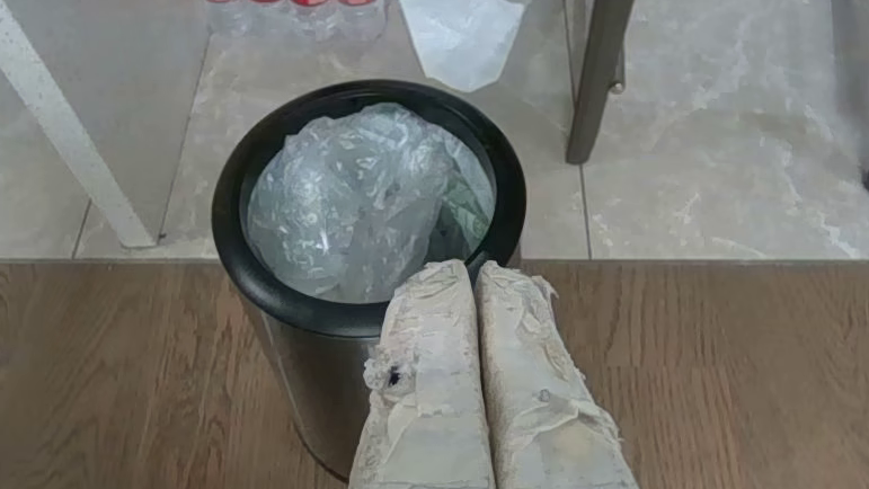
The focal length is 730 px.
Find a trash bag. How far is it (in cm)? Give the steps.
Location: (373, 201)
Opposite edges: (260, 257), (468, 147)
Size in pixels = sqrt((468 - 260)^2 + (257 - 147)^2) = 235 px
True size ≈ 17.1 cm
Depth = focal length * true size / size in pixels = 730 * 17.1 / 235 = 53.1 cm
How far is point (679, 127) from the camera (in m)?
0.930
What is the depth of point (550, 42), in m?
1.016
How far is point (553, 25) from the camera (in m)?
1.033
